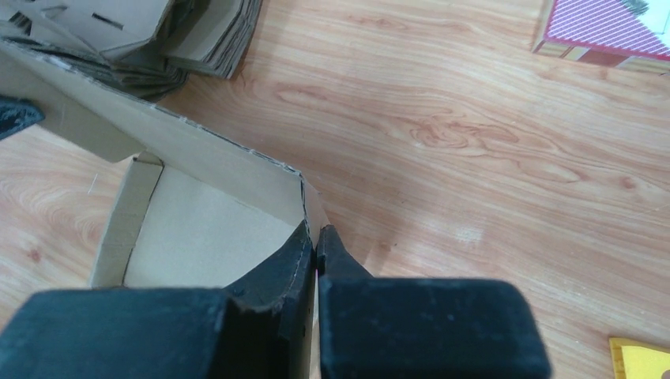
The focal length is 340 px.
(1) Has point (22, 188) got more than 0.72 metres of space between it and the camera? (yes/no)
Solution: No
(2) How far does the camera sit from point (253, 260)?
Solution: 0.300 metres
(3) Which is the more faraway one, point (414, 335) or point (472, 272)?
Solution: Point (472, 272)
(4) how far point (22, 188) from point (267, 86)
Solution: 0.302 metres
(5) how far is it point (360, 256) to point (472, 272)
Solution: 0.089 metres
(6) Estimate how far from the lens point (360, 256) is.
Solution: 0.284 metres
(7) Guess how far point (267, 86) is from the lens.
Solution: 0.312 metres
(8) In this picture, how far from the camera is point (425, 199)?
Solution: 0.275 metres
